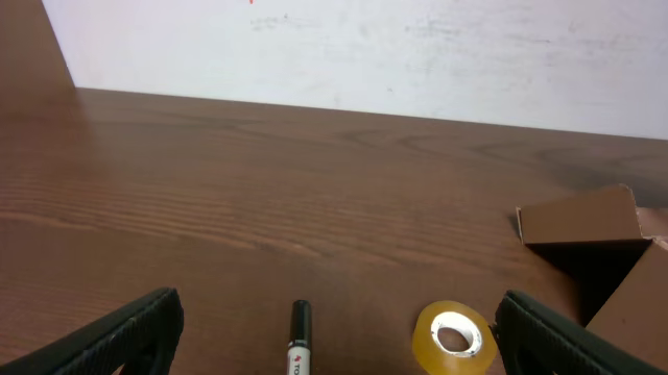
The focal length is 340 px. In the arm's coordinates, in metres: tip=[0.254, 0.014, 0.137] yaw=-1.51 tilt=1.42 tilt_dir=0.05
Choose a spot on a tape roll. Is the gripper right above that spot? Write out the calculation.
Tape roll: pixel (446, 314)
Spot straight below the gripper: below the picture
Gap right in the picture: about 0.090 m
Gap up in the picture: about 0.095 m
Picture right, in the arm's axes = (cos(yaw), sin(yaw)) = (cos(-1.51), sin(-1.51)) = (0.061, -0.998)
Picture up, in the arm's axes = (-sin(yaw), cos(yaw)) = (0.998, 0.061)
Move = gap right * picture right + gap up * picture up = 0.090 * (0.061, -0.998) + 0.095 * (0.998, 0.061) = (0.100, -0.084) m
New position = tip + move = (0.254, 0.014) + (0.100, -0.084) = (0.354, -0.070) m
Length of the move = sqrt(0.100^2 + (-0.084)^2) = 0.131 m
Lined up (within 0.02 m)? 0.131 >= 0.02, so no
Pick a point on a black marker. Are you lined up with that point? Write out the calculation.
Black marker: pixel (300, 322)
Spot straight below the gripper: below the picture
Gap right in the picture: about -0.018 m
Gap up in the picture: about 0.087 m
Picture right, in the arm's axes = (cos(yaw), sin(yaw)) = (cos(-1.51), sin(-1.51)) = (0.061, -0.998)
Picture up, in the arm's axes = (-sin(yaw), cos(yaw)) = (0.998, 0.061)
Move = gap right * picture right + gap up * picture up = -0.018 * (0.061, -0.998) + 0.087 * (0.998, 0.061) = (0.086, 0.023) m
New position = tip + move = (0.254, 0.014) + (0.086, 0.023) = (0.340, 0.037) m
Length of the move = sqrt(0.086^2 + 0.023^2) = 0.089 m
Lined up (within 0.02 m)? 0.089 >= 0.02, so no
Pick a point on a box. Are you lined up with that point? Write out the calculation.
Box: pixel (599, 235)
Spot straight below the gripper: below the picture
Gap right in the picture: about 0.200 m
Gap up in the picture: about 0.126 m
Picture right, in the arm's axes = (cos(yaw), sin(yaw)) = (cos(-1.51), sin(-1.51)) = (0.061, -0.998)
Picture up, in the arm's axes = (-sin(yaw), cos(yaw)) = (0.998, 0.061)
Move = gap right * picture right + gap up * picture up = 0.200 * (0.061, -0.998) + 0.126 * (0.998, 0.061) = (0.138, -0.192) m
New position = tip + move = (0.254, 0.014) + (0.138, -0.192) = (0.392, -0.178) m
Length of the move = sqrt(0.138^2 + (-0.192)^2) = 0.236 m
Lined up (within 0.02 m)? 0.236 >= 0.02, so no
